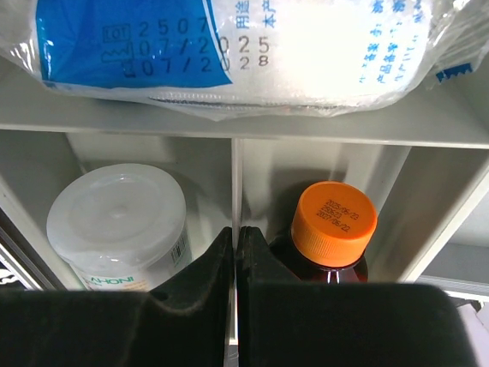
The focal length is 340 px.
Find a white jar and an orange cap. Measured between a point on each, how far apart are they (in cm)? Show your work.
White jar: pixel (119, 227), depth ≈ 11.2 cm
Orange cap: pixel (332, 224), depth ≈ 11.7 cm
Offset across the image ≈ 7.2 cm
Depth offset = 11.7 - 11.2 = 0.5 cm
Total distance = √(offset across the image² + depth offset²) = √(7.2² + 0.5²) = 7.2 cm
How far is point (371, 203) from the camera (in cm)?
12.5
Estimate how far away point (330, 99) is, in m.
0.077
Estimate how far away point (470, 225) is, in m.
0.217
